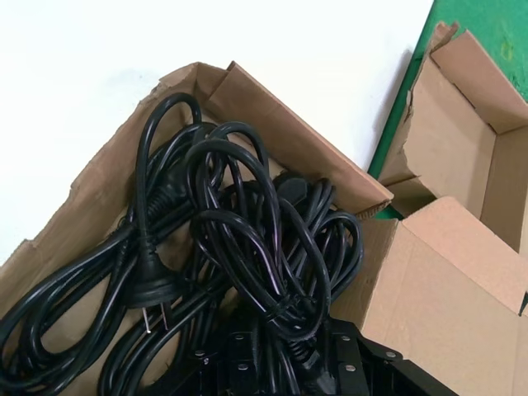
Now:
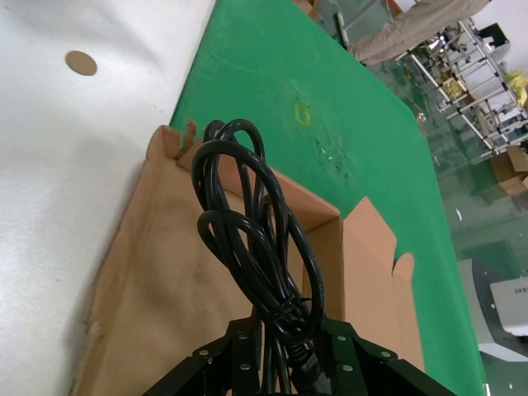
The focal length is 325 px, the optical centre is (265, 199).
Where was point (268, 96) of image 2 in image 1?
[484, 30]
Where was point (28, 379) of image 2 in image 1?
[360, 136]
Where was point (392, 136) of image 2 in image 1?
out of view
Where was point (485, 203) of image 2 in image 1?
out of view
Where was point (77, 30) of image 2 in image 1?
out of view
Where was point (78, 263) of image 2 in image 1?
[379, 92]
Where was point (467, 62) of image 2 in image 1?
out of view
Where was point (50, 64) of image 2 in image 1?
out of view
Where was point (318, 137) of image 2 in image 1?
[515, 74]
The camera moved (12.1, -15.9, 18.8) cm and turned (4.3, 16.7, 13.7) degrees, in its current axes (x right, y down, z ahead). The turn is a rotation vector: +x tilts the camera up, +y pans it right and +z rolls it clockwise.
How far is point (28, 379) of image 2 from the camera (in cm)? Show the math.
In image 1: (360, 136)
Lens distortion: small
Corrected for the turn = (360, 136) rotated by (-4.3, -16.7, -13.7) degrees = (249, 154)
Disparity in y = 154 − 379 = -225 px
Pixels from centre = 154 − 199 = -45 px
Depth = (focal length × move down − pixels from centre × move ahead) ÷ disparity = (325 × (-15.9) − (-45) × 18.8) ÷ (-225) = (-5167.5 − (-846)) ÷ (-225) = -4321.5 ÷ (-225) = 19.2 cm
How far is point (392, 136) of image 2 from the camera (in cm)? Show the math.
In image 1: out of view, so can't triangulate
Depth ≈ 67.5 cm
